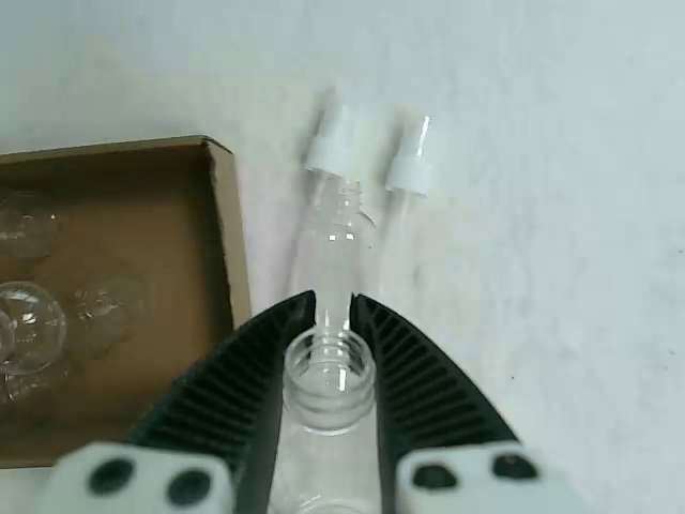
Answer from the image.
Checking: how far is the spot at 629,82 from my camera right now? Give it in inches.
Answer: 11.6 inches
Checking: how far is the spot at 11,472 from my camera right now? Give it in inches.
Answer: 11.9 inches
Checking: how far is the spot at 505,380 from my camera right now? Give it in inches.
Answer: 11.4 inches
Checking: how far is the spot at 64,424 from my camera right now? Give it in inches.
Answer: 11.5 inches
Checking: how far is the spot at 420,254 from my camera right now? Give it in inches.
Answer: 11.7 inches
Checking: how far is the spot at 209,183 from my camera right now? Give it in inches.
Answer: 11.7 inches
What distance separates the spot at 505,380 from the spot at 164,428? Give it in inches.
Answer: 9.6 inches
